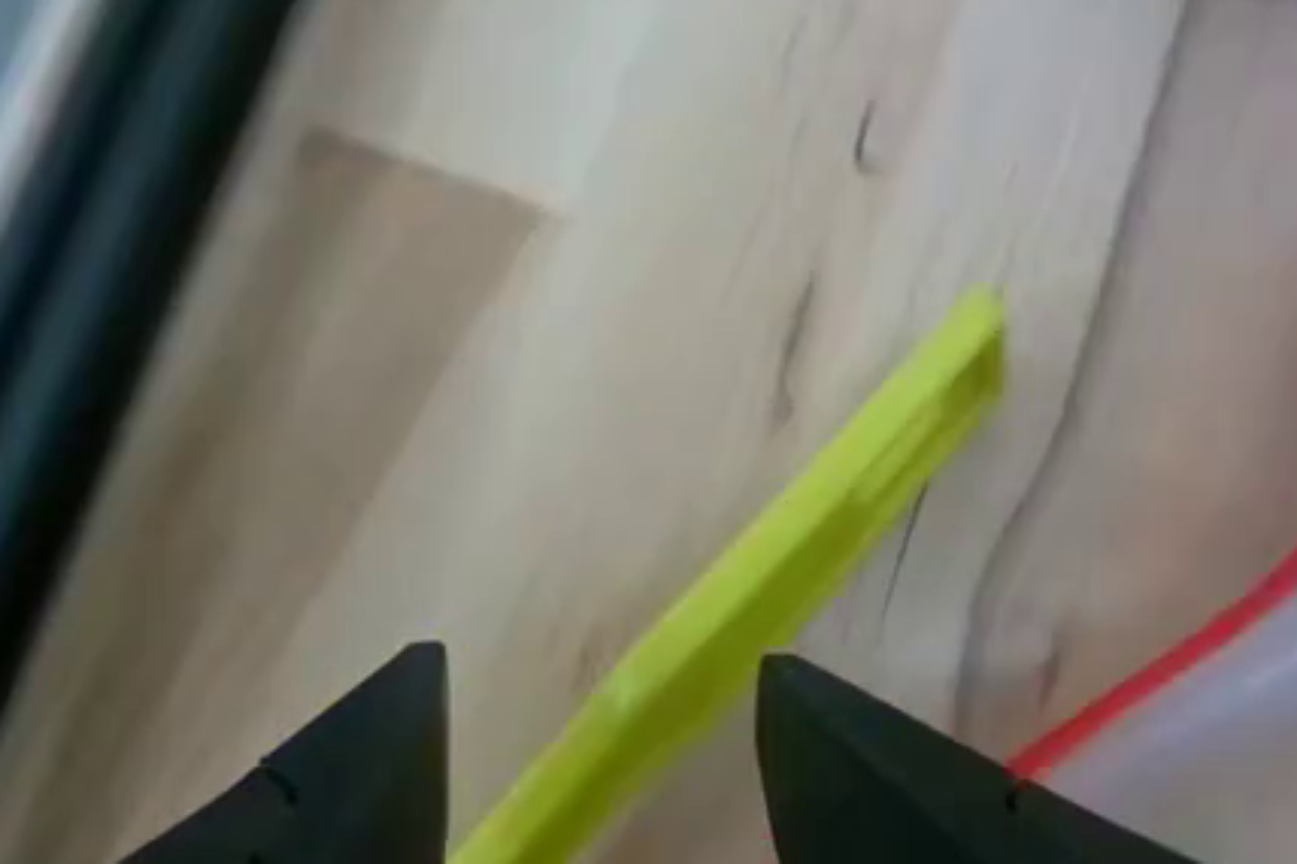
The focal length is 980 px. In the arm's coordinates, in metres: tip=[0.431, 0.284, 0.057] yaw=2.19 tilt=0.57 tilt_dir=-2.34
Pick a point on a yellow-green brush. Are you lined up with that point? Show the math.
Yellow-green brush: pixel (728, 622)
Going straight down, the gripper lands at: (621, 696)
Offset right in the picture ≈ 0.014 m
Offset up in the picture ≈ 0.010 m
Picture right, in the arm's axes = (cos(yaw), sin(yaw)) = (cos(2.19), sin(2.19)) = (-0.580, 0.814)
Picture up, in the arm's axes = (-sin(yaw), cos(yaw)) = (-0.814, -0.580)
Move = offset right · picture right + offset up · picture up = 0.014 · (-0.580, 0.814) + 0.010 · (-0.814, -0.580) = (-0.016, 0.006) m
Goal = tip + move = (0.431, 0.284) + (-0.016, 0.006) = (0.415, 0.290) m
Length of the move = √((-0.016)² + 0.006²) = 0.017 m
Lined up (within 0.02 m)? 0.017 < 0.02, so yes
